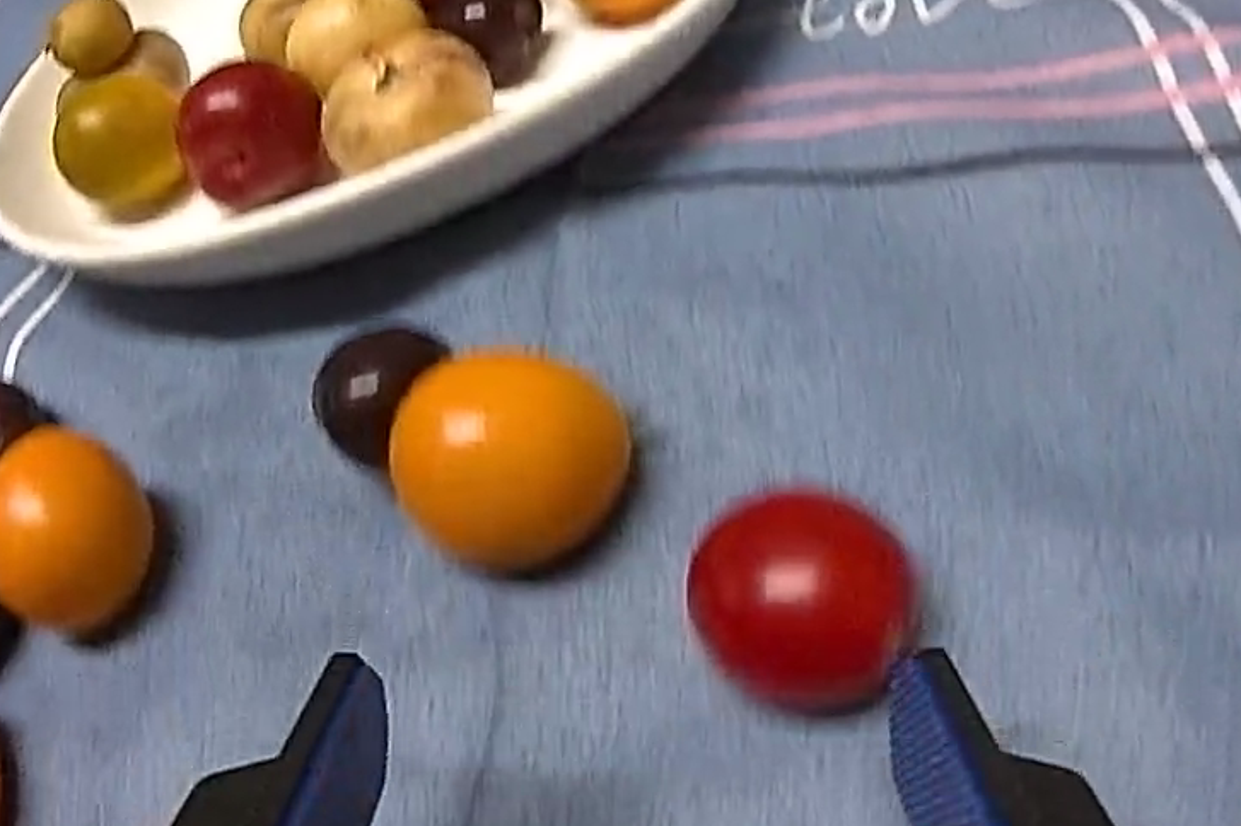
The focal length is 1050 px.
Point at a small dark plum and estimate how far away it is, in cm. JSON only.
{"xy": [374, 395], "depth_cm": 18.2}
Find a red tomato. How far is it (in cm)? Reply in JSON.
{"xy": [798, 598], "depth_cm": 13.5}
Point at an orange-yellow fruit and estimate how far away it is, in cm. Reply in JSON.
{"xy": [506, 456], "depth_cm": 15.9}
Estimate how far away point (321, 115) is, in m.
0.245
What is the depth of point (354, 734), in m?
0.105
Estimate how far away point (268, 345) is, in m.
0.231
